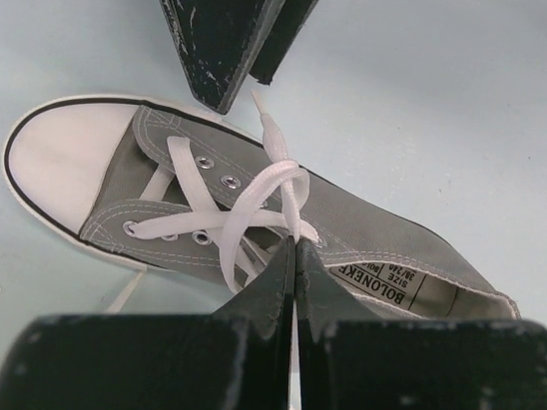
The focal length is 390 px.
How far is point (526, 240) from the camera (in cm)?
25.5
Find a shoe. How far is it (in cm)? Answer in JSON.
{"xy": [151, 183], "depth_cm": 18.8}
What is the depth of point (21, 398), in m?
0.030
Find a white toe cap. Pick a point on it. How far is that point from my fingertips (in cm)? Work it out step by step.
Where the fingertips would meet: pixel (294, 249), depth ~ 14.9 cm
White toe cap: pixel (62, 150), depth ~ 18.6 cm
Ahead = object depth - fingertip depth = 18.6 - 14.9 = 3.7 cm
Right of the fingertips ~ -11.2 cm
Down from the fingertips ~ -4.3 cm
Total distance = sqrt(ahead**2 + right**2 + down**2) = sqrt(3.7**2 + (-11.2)**2 + (-4.3)**2) = 12.6 cm
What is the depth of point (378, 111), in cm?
24.7
